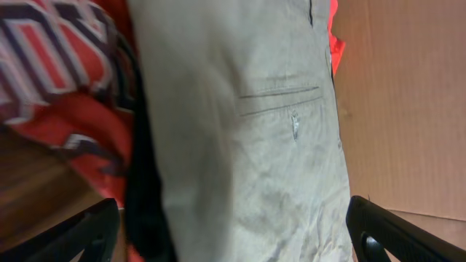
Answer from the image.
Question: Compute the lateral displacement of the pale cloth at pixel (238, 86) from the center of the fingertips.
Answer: 0.4 centimeters right.

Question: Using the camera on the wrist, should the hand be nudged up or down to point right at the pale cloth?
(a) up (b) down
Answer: a

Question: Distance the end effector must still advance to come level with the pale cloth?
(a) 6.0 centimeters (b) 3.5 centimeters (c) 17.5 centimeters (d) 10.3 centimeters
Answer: a

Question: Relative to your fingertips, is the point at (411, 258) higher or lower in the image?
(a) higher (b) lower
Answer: b

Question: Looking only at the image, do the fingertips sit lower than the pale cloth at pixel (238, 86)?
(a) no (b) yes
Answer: b

